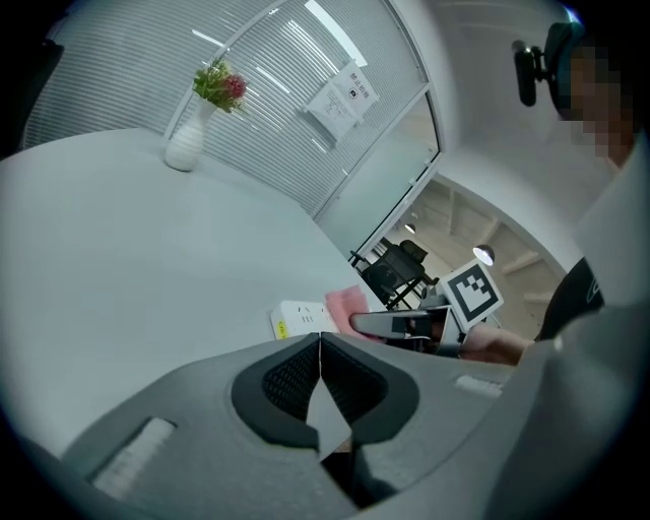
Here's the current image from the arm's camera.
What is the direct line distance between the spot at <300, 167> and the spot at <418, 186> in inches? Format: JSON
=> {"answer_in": 62.7}
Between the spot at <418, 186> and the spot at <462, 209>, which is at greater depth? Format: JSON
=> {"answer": "spot at <462, 209>"}
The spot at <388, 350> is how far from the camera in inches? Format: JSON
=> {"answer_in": 3.0}
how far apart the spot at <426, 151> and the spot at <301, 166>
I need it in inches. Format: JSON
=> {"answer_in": 64.8}
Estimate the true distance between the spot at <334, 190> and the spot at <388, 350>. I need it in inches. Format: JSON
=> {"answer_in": 49.4}
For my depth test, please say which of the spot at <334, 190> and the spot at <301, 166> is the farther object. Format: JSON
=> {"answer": "spot at <334, 190>"}
